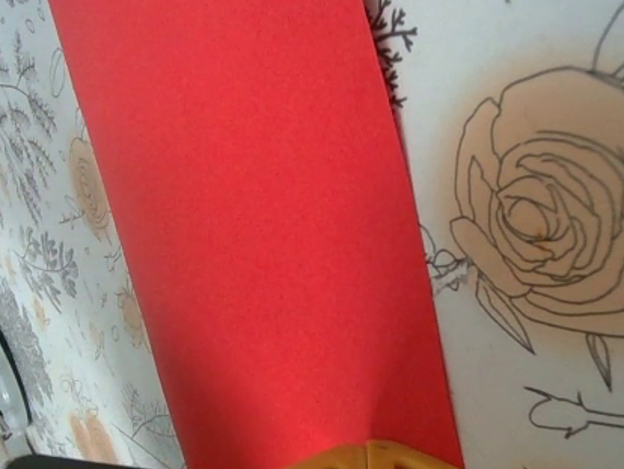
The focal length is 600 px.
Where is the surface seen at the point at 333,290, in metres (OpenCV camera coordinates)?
(0.003, 0.008, 0.088)

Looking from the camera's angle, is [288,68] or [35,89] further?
[35,89]

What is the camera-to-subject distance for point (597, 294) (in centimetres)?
5.5

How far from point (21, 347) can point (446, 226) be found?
1.173ft

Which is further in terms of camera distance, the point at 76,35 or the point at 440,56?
the point at 76,35

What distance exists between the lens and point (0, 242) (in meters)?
0.323

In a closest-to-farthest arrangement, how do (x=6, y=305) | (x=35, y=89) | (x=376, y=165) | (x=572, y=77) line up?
(x=572, y=77), (x=376, y=165), (x=35, y=89), (x=6, y=305)

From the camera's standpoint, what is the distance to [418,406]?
8.0cm

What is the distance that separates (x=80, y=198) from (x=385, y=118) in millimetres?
137

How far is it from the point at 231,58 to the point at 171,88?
23 mm

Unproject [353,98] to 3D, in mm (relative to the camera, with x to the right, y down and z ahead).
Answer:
(5, -17, 75)

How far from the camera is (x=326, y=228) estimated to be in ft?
0.282

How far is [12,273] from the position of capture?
1.051 ft

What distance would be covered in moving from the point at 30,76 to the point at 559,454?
0.186m

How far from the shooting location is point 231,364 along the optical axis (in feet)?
0.405

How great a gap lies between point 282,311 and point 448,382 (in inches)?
1.39

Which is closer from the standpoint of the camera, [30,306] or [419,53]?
[419,53]

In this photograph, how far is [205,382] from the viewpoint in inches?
5.42

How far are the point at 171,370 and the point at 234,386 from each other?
3.5cm

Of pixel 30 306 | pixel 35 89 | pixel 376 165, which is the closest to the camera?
pixel 376 165

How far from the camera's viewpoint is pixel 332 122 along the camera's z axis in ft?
0.260

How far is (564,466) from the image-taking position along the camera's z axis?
63 millimetres

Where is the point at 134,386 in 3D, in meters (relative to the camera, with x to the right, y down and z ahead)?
(-0.056, 0.049, 0.194)
